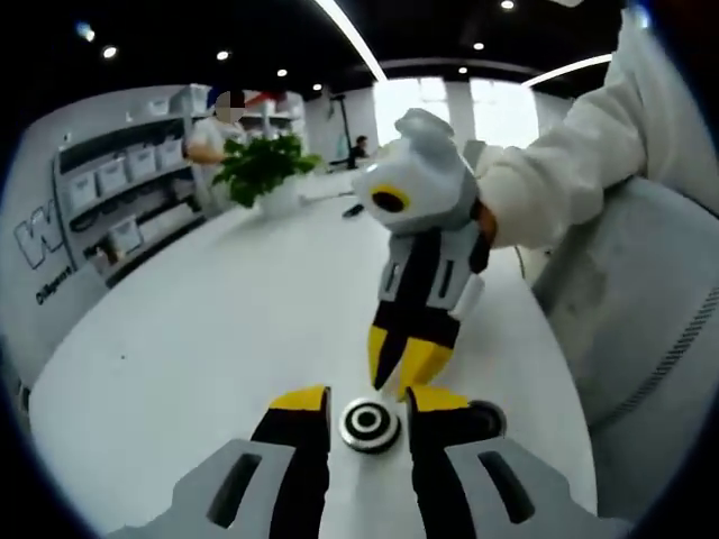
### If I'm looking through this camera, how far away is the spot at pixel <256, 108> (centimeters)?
~261.5 cm

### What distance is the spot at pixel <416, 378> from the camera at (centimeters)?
~14.3 cm

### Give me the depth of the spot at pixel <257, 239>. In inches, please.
~22.7 in

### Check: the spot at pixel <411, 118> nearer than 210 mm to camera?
yes

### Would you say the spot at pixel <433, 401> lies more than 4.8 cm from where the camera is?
yes

